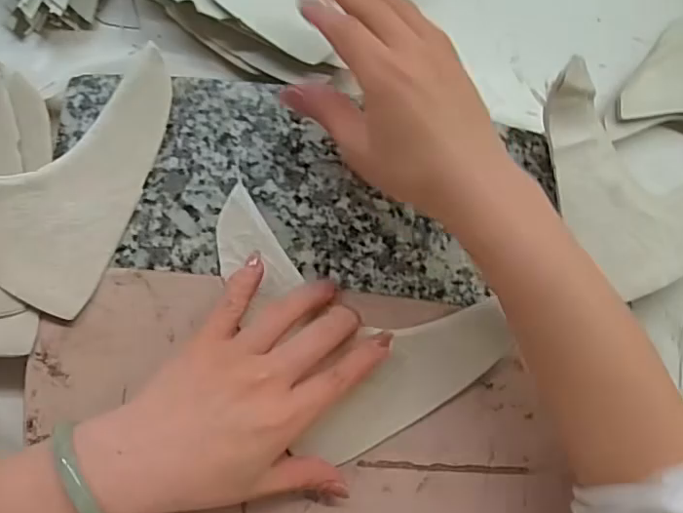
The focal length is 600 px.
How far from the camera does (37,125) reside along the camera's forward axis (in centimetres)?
32.4

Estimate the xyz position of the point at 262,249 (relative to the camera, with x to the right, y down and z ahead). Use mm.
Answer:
(-46, -4, 351)

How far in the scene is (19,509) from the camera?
0.770 ft

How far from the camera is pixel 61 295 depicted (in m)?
0.320

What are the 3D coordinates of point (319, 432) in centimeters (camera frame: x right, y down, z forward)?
(-1.3, 10.3, 34.2)

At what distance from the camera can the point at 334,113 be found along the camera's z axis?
1.026ft

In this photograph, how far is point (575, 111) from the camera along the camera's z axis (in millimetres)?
374

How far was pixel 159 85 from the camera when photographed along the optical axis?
344 mm

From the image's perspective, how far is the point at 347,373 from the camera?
31.8 cm

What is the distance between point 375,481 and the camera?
1.127 ft

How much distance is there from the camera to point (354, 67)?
0.286m
